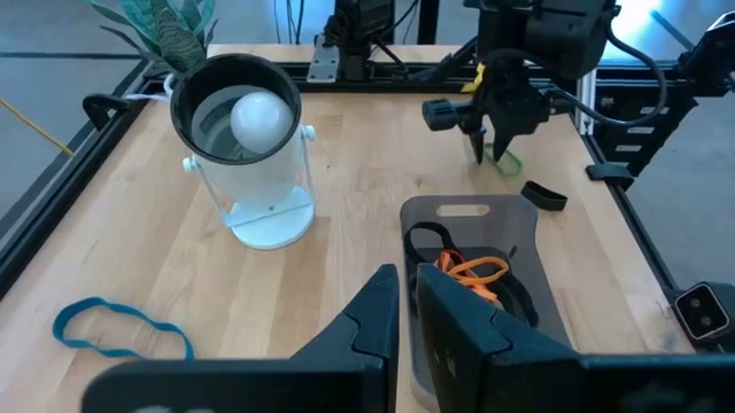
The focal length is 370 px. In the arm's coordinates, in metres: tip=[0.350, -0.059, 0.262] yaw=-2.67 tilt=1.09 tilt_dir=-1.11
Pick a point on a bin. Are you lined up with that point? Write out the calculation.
Bin: pixel (471, 209)
Where the gripper would land if lowered vertically: below the picture
Gap right in the picture ≈ 0.101 m
Gap up in the picture ≈ 0.209 m
Picture right, in the arm's axes = (cos(yaw), sin(yaw)) = (cos(-2.67), sin(-2.67)) = (-0.891, -0.454)
Picture up, in the arm's axes = (-sin(yaw), cos(yaw)) = (0.454, -0.891)
Move = gap right * picture right + gap up * picture up = 0.101 * (-0.891, -0.454) + 0.209 * (0.454, -0.891) = (0.005, -0.232) m
Target = tip + move = (0.350, -0.059) + (0.005, -0.232) = (0.355, -0.291) m
Length of the move = sqrt(0.005^2 + (-0.232)^2) = 0.232 m
Lined up (within 0.02 m)? 0.232 >= 0.02, so no
